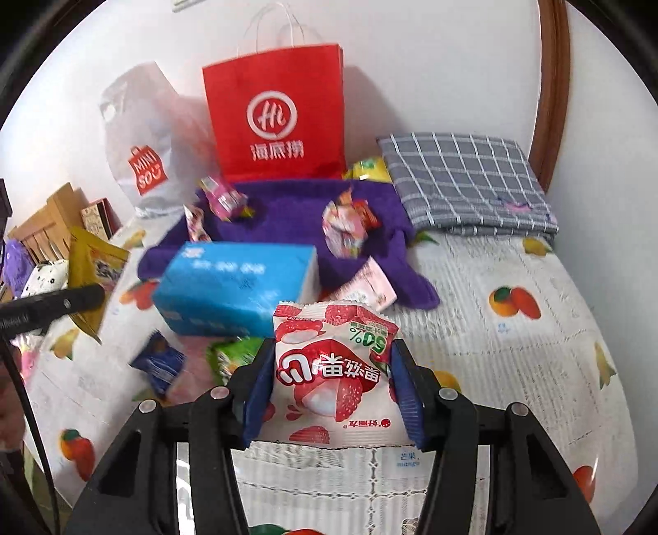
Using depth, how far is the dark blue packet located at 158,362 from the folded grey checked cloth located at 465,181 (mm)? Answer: 512
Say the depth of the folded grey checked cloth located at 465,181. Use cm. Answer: 38.5
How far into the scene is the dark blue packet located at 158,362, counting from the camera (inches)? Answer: 7.5
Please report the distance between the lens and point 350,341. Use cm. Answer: 10.7
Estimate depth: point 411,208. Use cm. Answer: 33.8
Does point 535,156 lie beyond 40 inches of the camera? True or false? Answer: False.
